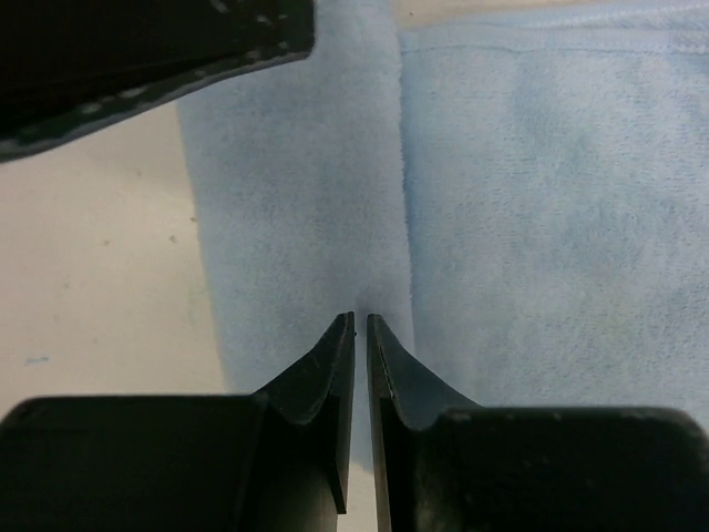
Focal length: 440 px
Between the spot at column 591, row 198 and the spot at column 79, row 273, the lens is nearest to the spot at column 591, row 198.
Between the spot at column 68, row 374 and the spot at column 575, row 398, the lens is nearest to the spot at column 575, row 398.
Between the spot at column 618, row 397 and the spot at column 102, row 20, the lens is nearest to the spot at column 102, row 20.
Measured from the camera, the spot at column 353, row 45 is 16.2 centimetres away.
